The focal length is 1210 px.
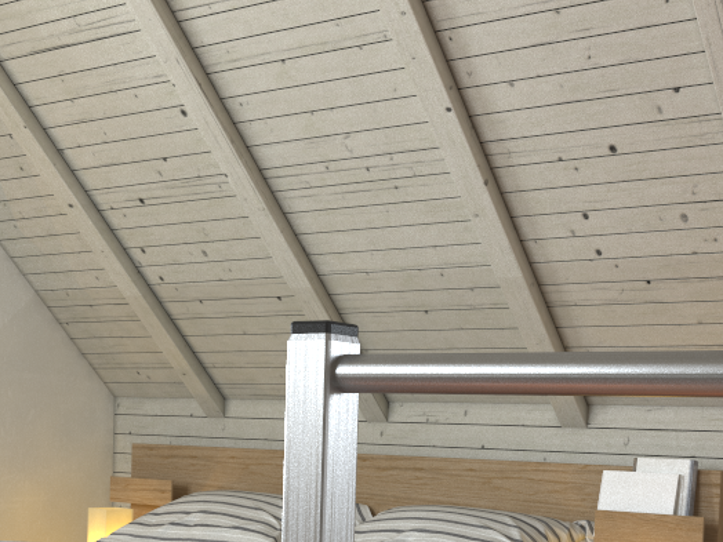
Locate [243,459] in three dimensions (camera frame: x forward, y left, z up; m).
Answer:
(3.43, 0.34, -0.53)

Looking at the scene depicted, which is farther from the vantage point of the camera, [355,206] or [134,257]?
[134,257]

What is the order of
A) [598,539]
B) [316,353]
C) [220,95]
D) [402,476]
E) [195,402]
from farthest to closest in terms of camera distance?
[195,402], [402,476], [220,95], [598,539], [316,353]

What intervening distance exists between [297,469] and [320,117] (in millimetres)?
2049

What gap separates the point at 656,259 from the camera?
2531 mm

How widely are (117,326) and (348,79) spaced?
4.42 ft

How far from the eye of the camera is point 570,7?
2.27m

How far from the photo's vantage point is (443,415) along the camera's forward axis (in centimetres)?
316

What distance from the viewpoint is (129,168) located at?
3149 millimetres

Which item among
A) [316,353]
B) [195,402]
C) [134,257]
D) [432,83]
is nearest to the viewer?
[316,353]

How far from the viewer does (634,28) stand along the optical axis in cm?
223

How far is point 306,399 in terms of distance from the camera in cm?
73

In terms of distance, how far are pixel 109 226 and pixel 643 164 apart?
5.04ft

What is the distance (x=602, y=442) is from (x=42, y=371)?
176 centimetres

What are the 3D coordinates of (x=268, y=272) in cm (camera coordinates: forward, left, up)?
(316, 23, -1)

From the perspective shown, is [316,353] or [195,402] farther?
[195,402]

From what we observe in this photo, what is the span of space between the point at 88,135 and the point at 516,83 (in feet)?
3.93

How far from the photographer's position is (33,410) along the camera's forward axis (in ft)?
12.1

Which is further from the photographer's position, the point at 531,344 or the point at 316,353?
the point at 531,344

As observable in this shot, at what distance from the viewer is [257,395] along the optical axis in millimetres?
3545

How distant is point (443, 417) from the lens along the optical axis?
10.4 ft

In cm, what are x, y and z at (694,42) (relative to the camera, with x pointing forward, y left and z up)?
(219, -58, 39)

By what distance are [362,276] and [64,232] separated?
0.94m
